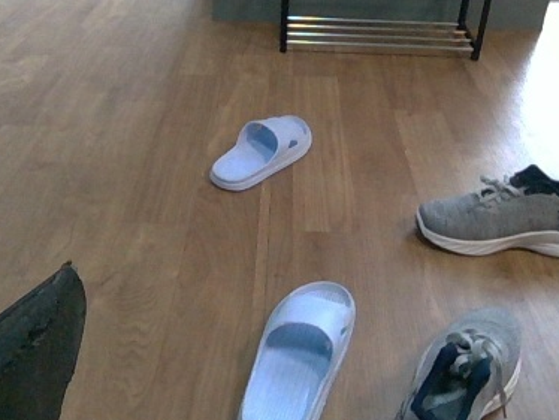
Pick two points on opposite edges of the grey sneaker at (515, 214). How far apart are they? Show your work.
True size ~ 10.8 cm
Edge pixels: (514, 247), (517, 172)
Size in pixels = sqrt((517 - 514)**2 + (247 - 172)**2) = 75 px
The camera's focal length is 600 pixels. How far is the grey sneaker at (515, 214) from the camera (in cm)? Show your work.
Depth = focal length * true size / size in pixels = 600 * 10.8 / 75 = 86.4 cm
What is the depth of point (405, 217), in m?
0.939
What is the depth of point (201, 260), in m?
0.845
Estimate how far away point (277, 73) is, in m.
1.385
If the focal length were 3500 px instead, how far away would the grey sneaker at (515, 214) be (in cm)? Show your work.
Depth = focal length * true size / size in pixels = 3500 * 10.8 / 75 = 504.0 cm
